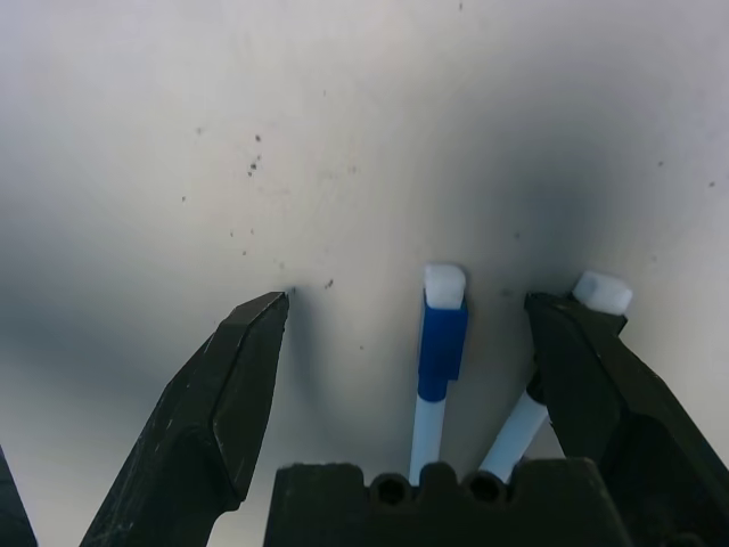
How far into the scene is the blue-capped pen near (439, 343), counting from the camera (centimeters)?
roughly 12.4cm
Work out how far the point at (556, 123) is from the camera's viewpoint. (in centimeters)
roughly 10.1cm
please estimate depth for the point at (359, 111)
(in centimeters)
roughly 10.4cm
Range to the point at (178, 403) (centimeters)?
roughly 7.9cm
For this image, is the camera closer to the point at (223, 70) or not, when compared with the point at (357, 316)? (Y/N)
Y
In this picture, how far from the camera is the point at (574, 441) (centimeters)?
roughly 9.3cm
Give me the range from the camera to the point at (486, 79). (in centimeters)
roughly 9.9cm
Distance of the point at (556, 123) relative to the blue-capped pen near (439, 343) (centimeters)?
roughly 6.2cm
